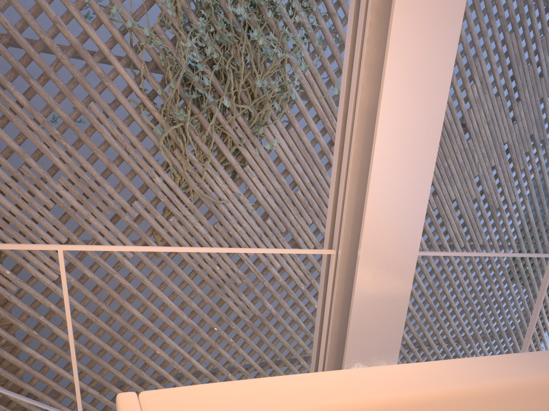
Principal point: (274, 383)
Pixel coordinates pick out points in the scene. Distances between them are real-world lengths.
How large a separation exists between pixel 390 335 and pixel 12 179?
1.76 meters

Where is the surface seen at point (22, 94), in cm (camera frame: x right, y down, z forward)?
(-101, -115, 176)

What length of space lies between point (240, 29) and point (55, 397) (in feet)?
6.60

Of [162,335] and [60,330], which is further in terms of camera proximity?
[162,335]

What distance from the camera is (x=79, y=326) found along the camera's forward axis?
2194mm

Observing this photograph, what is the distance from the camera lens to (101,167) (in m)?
3.23

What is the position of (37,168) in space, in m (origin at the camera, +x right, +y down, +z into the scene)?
(-1.01, -0.91, 1.87)

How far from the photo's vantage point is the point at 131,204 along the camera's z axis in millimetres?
2106

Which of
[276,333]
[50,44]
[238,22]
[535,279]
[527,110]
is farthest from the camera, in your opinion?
[535,279]

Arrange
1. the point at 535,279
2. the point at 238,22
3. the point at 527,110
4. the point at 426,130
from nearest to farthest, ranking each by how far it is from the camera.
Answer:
the point at 426,130
the point at 238,22
the point at 527,110
the point at 535,279

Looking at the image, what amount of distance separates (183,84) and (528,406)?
2118 millimetres

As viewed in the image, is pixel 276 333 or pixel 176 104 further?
pixel 276 333

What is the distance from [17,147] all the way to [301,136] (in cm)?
137

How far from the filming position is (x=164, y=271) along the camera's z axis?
12.1ft

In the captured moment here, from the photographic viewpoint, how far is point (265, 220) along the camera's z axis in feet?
8.09

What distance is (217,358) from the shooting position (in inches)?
107

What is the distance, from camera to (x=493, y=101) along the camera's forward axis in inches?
113

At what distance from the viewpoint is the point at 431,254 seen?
1098 millimetres

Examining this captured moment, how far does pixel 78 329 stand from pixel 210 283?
28.6 inches

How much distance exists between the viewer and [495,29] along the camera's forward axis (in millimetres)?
2675

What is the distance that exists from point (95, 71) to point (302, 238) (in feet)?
4.18

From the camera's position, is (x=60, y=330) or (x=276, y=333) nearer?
(x=60, y=330)

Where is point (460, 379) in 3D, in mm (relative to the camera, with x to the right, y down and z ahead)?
(288, -4, 685)
